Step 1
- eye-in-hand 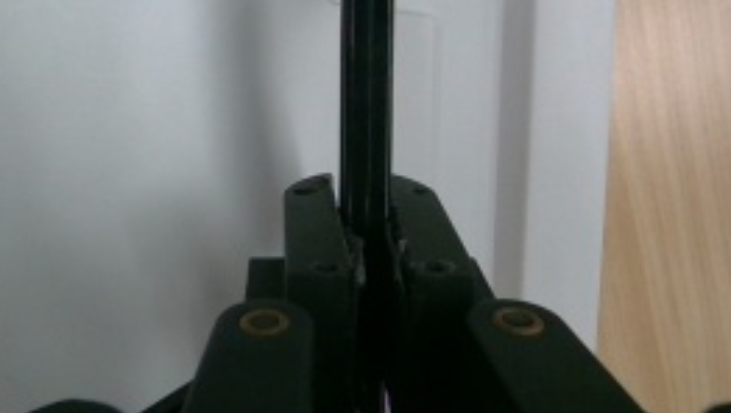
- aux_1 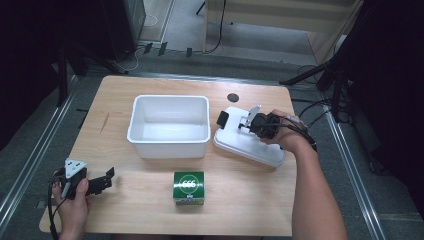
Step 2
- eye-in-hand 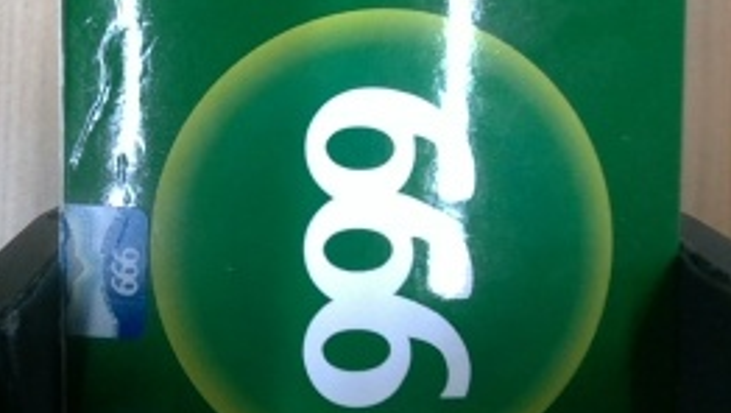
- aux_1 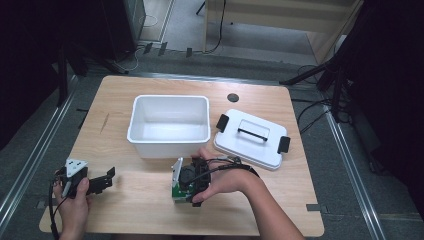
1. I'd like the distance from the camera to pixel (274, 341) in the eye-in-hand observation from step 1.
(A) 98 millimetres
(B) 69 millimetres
B
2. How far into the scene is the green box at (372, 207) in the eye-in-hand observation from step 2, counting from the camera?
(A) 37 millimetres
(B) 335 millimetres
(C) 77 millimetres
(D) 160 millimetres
C
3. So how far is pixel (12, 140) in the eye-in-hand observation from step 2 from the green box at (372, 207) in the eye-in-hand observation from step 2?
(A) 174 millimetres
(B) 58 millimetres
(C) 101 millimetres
C
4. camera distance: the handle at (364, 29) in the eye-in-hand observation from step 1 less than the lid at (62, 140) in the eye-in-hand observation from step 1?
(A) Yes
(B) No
A
